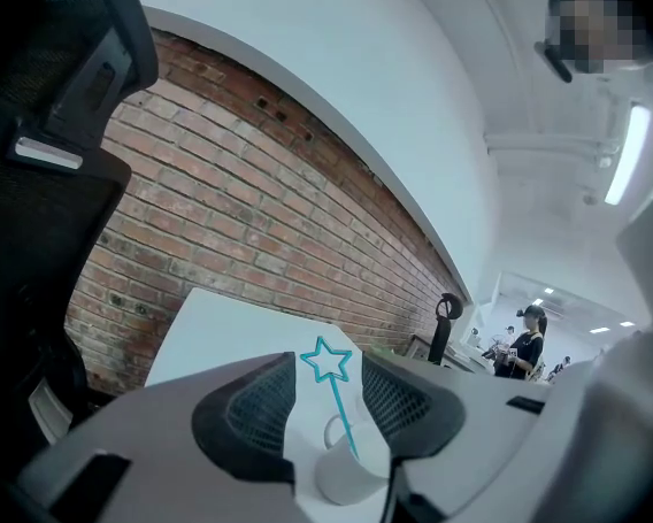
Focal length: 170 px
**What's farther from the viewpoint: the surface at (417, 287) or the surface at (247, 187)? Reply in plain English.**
The surface at (417, 287) is the farther one.

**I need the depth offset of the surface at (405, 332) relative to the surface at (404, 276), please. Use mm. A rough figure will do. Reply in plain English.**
About 240 mm further away.

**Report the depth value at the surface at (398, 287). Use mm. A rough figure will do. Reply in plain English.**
Maybe 1048 mm.

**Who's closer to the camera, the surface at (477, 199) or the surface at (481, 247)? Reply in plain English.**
Going with the surface at (477, 199).

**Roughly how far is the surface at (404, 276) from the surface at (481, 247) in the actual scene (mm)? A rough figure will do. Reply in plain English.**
Approximately 1390 mm.

